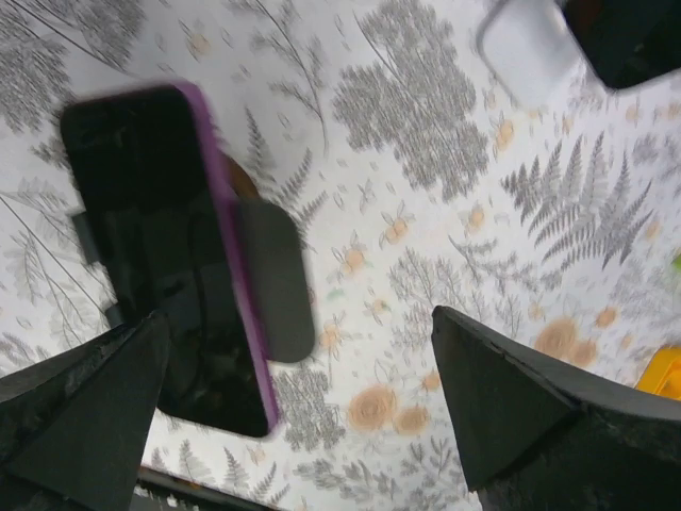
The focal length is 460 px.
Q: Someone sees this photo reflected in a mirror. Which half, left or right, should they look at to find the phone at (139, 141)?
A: Right
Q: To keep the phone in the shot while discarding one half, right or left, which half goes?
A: Right
